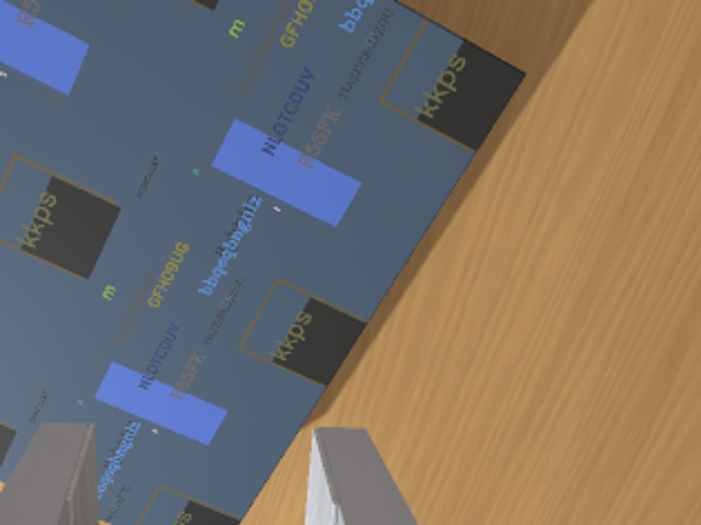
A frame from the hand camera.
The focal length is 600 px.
* **the box seen at (x=101, y=176) camera distance:** 14.9 cm
* **Distance (the box seen at (x=101, y=176), the spot at pixel (x=463, y=32)):** 12.3 cm
* **depth at the spot at pixel (x=388, y=207):** 17.1 cm
